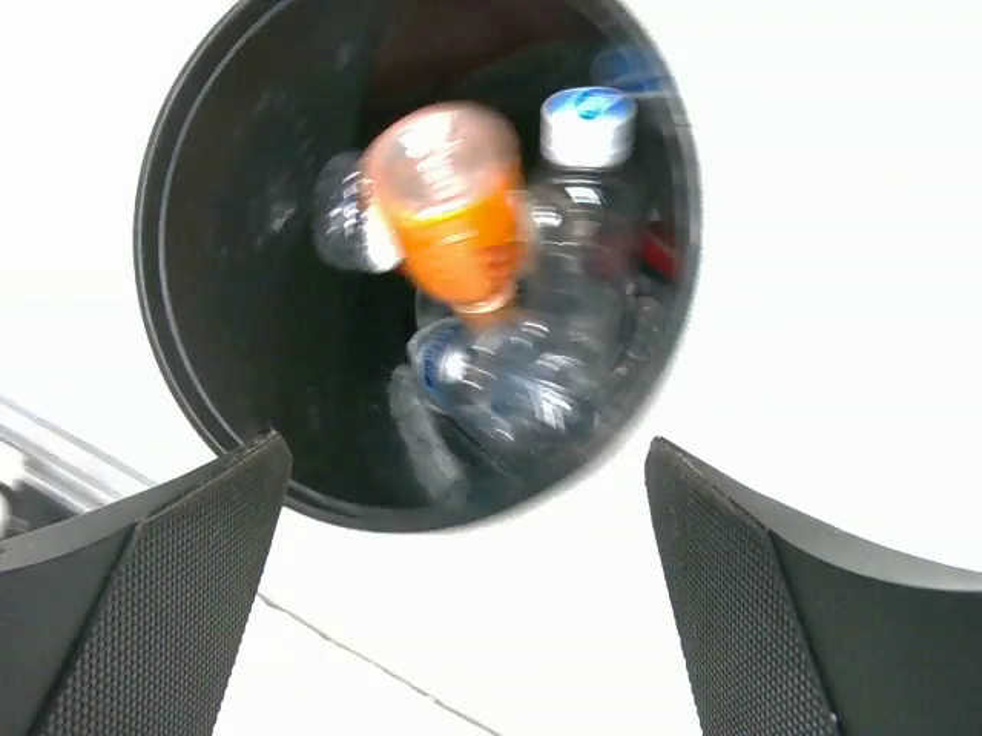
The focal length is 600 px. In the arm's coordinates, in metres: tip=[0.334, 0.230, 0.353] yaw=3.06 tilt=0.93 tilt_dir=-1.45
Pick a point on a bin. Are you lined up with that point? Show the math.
Bin: pixel (267, 338)
Going straight down, the gripper lands at: (554, 417)
Gap right in the image ≈ -0.157 m
Gap up in the image ≈ 0.039 m
Image right, in the arm's axes = (cos(yaw), sin(yaw)) = (cos(3.06), sin(3.06)) = (-0.997, 0.082)
Image up, in the arm's axes = (-sin(yaw), cos(yaw)) = (-0.082, -0.997)
Move = gap right × image right + gap up × image up = -0.157 × (-0.997, 0.082) + 0.039 × (-0.082, -0.997) = (0.153, -0.052) m
Target = tip + move = (0.334, 0.230) + (0.153, -0.052) = (0.487, 0.178) m
Distance to move = √(0.153² + (-0.052)²) = 0.162 m
Lined up (within 0.02 m)? 0.162 ≥ 0.02, so no
